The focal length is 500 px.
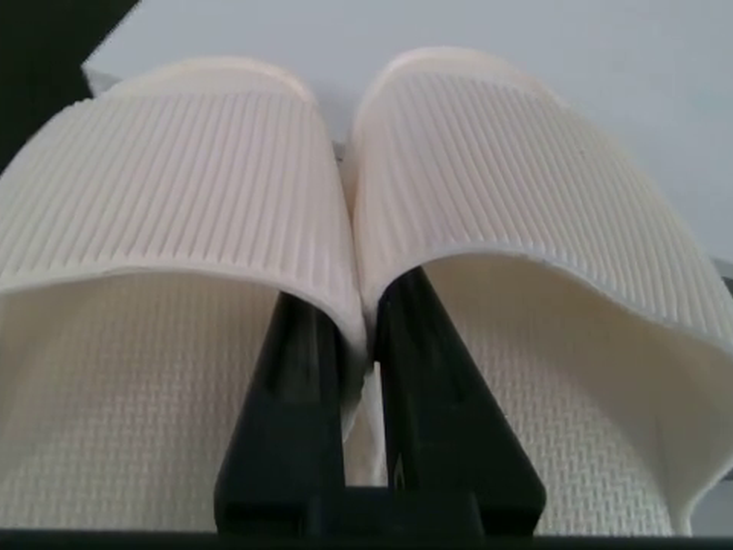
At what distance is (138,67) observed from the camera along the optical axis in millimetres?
313

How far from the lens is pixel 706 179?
0.980 ft

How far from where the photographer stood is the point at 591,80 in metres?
0.33

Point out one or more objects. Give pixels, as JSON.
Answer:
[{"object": "slippers", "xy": [197, 214]}]

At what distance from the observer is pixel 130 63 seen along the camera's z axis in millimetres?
314

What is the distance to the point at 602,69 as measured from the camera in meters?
0.34
